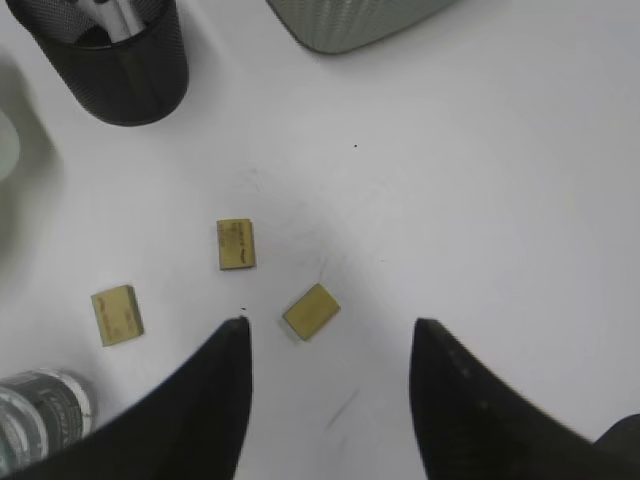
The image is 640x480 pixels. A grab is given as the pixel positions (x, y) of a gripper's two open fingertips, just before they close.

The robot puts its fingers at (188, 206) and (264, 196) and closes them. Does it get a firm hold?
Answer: No

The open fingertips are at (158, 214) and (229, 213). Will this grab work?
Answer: No

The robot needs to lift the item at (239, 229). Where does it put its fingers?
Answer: [[201, 247], [271, 242]]

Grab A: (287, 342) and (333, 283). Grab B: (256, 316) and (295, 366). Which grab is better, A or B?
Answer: A

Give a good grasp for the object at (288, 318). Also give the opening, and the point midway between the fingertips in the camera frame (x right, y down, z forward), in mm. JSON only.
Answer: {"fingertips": [[287, 286], [334, 337]], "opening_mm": 45, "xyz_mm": [-6, 59, 320]}

